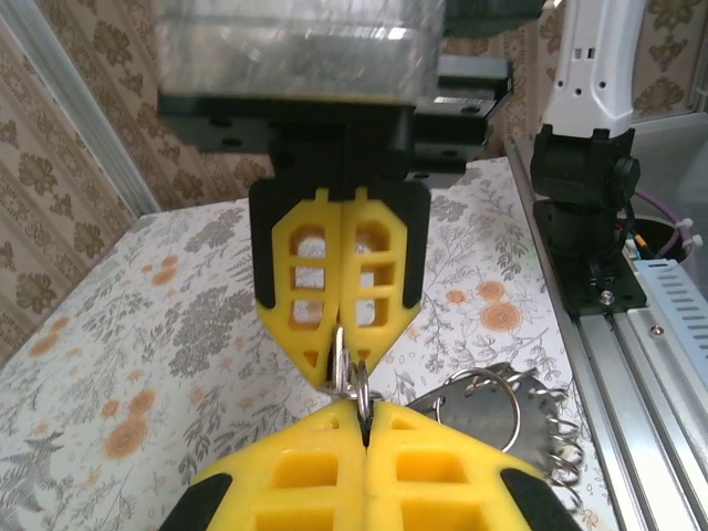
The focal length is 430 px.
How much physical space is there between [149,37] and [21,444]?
0.611 meters

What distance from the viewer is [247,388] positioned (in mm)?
446

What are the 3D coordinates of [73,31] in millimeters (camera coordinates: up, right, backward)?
(388, -470, -705)

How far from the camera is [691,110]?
25.63 inches

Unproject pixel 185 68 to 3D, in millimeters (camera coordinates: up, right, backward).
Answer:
(29, -25, -62)

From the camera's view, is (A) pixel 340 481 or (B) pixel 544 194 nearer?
(A) pixel 340 481

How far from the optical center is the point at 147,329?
1.857ft

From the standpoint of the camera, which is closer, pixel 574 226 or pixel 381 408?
pixel 381 408

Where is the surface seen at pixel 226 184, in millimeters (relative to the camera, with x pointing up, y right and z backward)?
(164, -263, -861)

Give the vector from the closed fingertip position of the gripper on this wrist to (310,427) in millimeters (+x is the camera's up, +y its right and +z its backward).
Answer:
(5, -10, 16)

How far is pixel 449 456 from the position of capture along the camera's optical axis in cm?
7.0

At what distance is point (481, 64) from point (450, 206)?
1.640 feet

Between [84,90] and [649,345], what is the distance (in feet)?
3.024

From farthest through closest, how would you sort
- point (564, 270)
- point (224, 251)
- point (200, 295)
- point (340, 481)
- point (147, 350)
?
1. point (224, 251)
2. point (200, 295)
3. point (147, 350)
4. point (564, 270)
5. point (340, 481)

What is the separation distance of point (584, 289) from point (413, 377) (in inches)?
7.57

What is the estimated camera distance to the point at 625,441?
12.48 inches

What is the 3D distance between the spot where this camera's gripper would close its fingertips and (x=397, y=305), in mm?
46

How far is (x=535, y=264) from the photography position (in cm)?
48.1

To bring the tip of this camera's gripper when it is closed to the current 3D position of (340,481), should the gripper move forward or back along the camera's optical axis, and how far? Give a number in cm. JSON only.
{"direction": "back", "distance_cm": 3.1}

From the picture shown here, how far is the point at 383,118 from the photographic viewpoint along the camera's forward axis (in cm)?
11.7

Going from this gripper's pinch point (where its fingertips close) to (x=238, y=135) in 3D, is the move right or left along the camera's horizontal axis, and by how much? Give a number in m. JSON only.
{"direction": "left", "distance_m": 0.036}

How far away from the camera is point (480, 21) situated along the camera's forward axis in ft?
0.375

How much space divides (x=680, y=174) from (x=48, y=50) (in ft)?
3.200

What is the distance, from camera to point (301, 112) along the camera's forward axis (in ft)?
0.363

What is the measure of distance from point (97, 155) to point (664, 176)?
93.5 cm

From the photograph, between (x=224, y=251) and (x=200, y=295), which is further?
(x=224, y=251)

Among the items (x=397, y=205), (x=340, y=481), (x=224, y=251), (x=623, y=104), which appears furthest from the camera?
(x=224, y=251)
